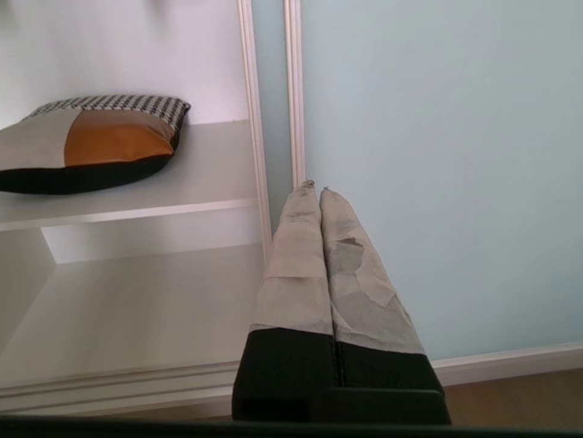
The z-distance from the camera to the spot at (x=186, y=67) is 39.7 inches.
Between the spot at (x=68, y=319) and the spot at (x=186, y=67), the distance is 30.6 inches.
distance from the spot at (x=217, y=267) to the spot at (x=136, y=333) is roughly 12.0 inches
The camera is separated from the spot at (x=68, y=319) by 43.2 inches.
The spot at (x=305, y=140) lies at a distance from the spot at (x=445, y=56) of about 8.9 inches.
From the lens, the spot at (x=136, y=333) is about 41.0 inches away.
